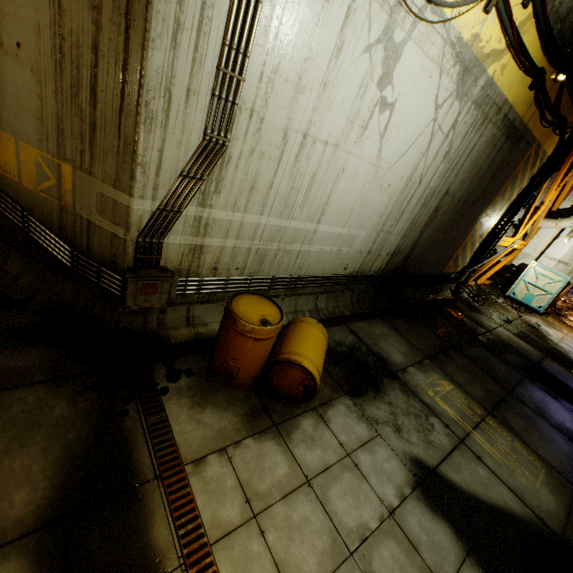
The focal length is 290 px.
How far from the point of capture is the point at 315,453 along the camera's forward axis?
3.71 m

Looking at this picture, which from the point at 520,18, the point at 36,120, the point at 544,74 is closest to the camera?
the point at 36,120

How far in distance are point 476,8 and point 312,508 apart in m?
7.17

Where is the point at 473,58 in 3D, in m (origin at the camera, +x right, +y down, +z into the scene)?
(3.16, -3.86, 4.85)

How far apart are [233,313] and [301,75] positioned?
301 cm

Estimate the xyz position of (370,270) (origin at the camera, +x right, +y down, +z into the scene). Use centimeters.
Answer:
(211, -39, 721)

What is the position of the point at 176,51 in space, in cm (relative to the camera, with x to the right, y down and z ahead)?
(-104, -222, 271)

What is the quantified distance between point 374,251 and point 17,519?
674 centimetres

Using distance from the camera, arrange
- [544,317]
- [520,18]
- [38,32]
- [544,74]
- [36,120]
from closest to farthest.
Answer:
[38,32]
[36,120]
[520,18]
[544,74]
[544,317]

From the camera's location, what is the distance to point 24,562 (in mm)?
2145

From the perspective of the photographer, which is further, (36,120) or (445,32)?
(445,32)

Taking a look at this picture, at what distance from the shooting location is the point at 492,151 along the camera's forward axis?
7.06m

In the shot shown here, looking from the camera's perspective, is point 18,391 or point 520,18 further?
point 520,18

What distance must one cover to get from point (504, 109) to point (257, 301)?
6.96 meters

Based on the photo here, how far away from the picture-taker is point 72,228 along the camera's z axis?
3729 millimetres

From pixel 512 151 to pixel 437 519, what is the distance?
8.71m

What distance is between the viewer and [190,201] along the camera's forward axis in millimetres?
3605

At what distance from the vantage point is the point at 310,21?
317 centimetres

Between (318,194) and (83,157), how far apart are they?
3199 mm

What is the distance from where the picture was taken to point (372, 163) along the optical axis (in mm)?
5016

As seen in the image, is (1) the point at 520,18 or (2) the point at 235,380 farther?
(1) the point at 520,18

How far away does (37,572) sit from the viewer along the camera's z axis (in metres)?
2.13

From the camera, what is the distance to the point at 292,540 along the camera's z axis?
2.85 metres
